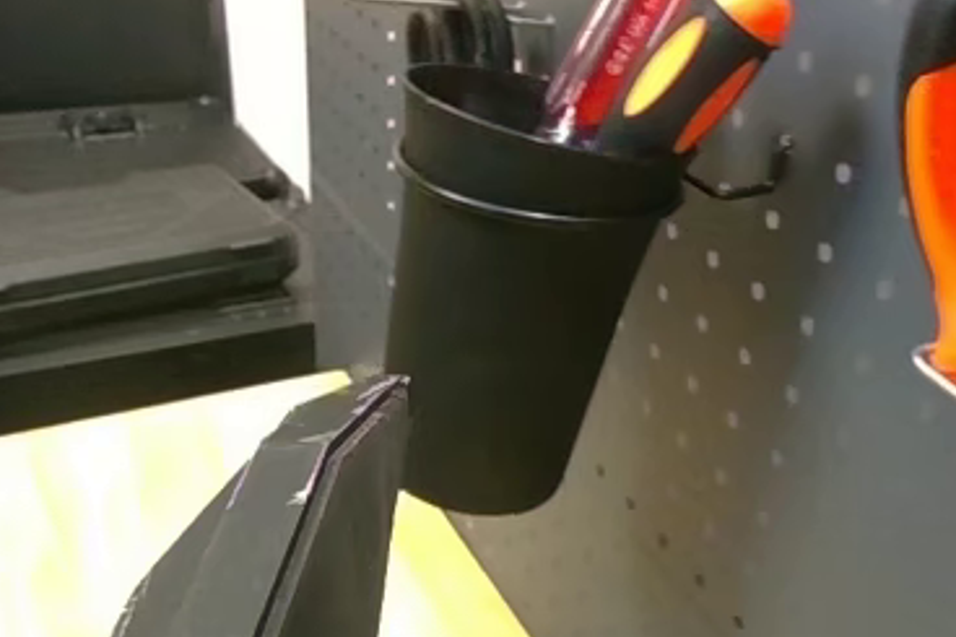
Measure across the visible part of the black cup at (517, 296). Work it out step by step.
Actual size: about 6.4 cm
Edges: (395, 279), (618, 311)
Size in pixels = sqrt((618 - 395)^2 + (311 - 279)^2) = 225 px
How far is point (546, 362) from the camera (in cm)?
28.8
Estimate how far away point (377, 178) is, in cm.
60.4
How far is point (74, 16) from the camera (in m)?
1.351
